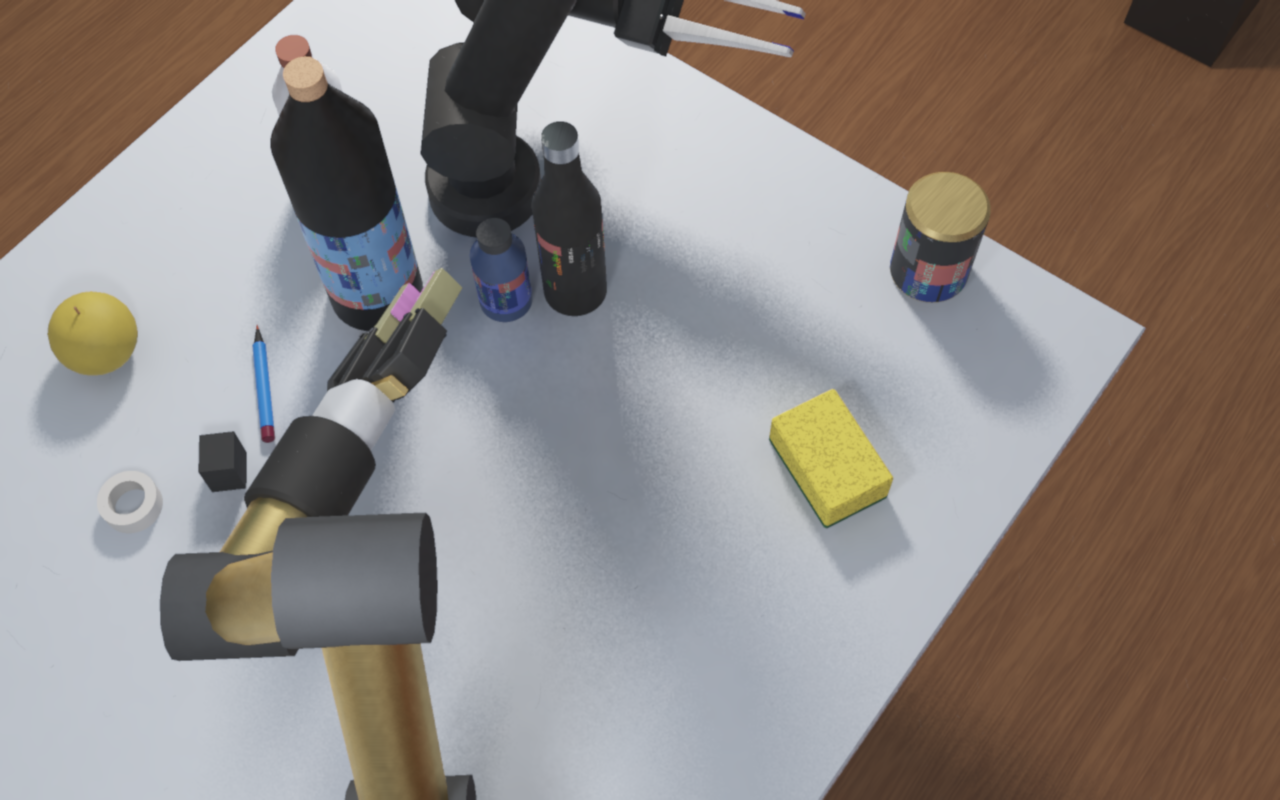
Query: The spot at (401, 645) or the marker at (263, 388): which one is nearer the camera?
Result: The spot at (401, 645)
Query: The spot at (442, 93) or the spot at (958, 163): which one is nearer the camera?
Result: The spot at (442, 93)
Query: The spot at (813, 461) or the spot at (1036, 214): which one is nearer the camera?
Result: The spot at (813, 461)
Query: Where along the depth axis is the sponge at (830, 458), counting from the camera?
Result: Approximately 1.22 metres
